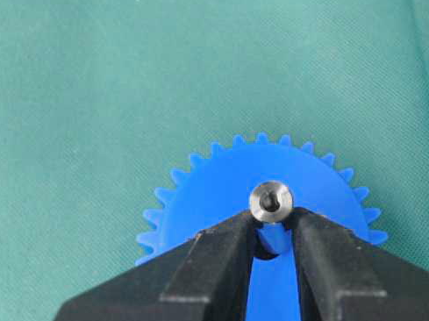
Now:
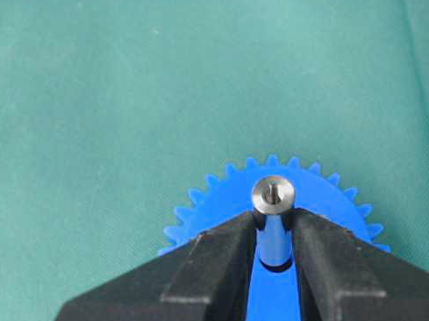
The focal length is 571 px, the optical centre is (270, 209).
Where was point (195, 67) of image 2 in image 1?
[180, 39]
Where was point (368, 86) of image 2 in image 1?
[365, 60]
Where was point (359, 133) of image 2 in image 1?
[355, 111]
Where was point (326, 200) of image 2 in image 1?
[320, 182]
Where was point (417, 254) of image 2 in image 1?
[416, 241]
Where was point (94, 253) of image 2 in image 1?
[69, 237]
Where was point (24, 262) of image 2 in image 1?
out of view
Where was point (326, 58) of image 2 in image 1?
[321, 29]
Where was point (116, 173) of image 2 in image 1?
[93, 151]
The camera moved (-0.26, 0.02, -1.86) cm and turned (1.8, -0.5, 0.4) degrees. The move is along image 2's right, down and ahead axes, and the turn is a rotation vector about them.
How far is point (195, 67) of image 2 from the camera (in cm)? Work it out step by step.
Same point in image 1: (180, 39)
Lens distortion: small
With the camera's turn undone = (180, 39) rotated by (-1.8, 0.5, -0.4) degrees = (185, 59)
Shift in x = 185 − 195 = -10 px
Pixels from centre = 185 − 270 = -85 px
Depth = (focal length × move right − pixels from centre × move ahead) / shift = (571 × (-0.26) − (-85) × (-1.86)) / (-10) = (-148.46 − 158.1) / (-10) = -306.56 / (-10) = 30.7 cm
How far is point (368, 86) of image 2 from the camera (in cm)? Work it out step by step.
Same point in image 1: (365, 60)
Lens distortion: small
With the camera's turn undone = (365, 60) rotated by (-1.8, 0.5, -0.4) degrees = (368, 78)
Shift in y = 78 − 86 = -8 px, too small to triangulate
Estimated depth ≈ 29.6 cm
